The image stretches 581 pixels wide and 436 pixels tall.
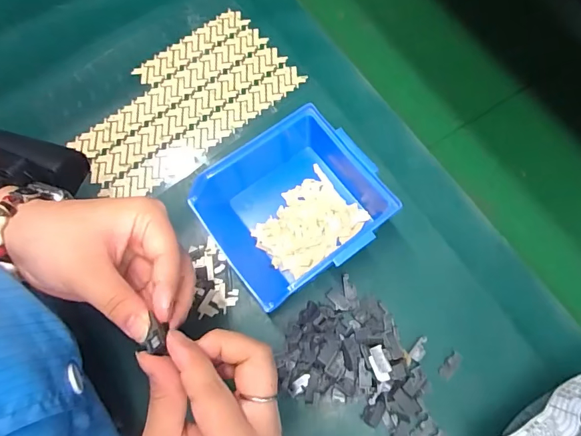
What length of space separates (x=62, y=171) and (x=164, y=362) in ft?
0.515

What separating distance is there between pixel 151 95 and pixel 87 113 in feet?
0.226

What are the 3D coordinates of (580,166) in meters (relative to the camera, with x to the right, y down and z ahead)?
(0.291, -0.052, 0.431)

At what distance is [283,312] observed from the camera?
0.380 metres

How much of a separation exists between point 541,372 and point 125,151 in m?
0.425

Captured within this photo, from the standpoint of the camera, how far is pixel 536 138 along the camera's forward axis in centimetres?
44.2

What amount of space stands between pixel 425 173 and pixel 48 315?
330 millimetres

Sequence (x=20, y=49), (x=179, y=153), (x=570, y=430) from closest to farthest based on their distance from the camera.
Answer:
(x=570, y=430)
(x=179, y=153)
(x=20, y=49)

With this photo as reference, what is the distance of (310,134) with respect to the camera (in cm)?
42.1

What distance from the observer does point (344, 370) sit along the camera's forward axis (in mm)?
353

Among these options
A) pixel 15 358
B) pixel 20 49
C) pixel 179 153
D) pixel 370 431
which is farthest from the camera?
pixel 20 49

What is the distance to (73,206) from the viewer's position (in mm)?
263

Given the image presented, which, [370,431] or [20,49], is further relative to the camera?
[20,49]

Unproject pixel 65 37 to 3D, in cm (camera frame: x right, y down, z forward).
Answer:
(-25.1, -20.1, 48.0)

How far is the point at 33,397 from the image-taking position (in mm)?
227

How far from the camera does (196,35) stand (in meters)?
0.475

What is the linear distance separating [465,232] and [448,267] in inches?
1.41

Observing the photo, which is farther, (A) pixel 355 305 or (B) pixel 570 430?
(A) pixel 355 305

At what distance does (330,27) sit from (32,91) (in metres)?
0.333

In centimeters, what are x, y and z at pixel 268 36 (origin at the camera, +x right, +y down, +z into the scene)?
(-2.5, -20.0, 47.3)

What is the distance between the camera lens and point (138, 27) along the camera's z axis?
485 millimetres

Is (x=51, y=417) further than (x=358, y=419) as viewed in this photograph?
No

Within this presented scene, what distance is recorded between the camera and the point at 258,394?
23.6 cm
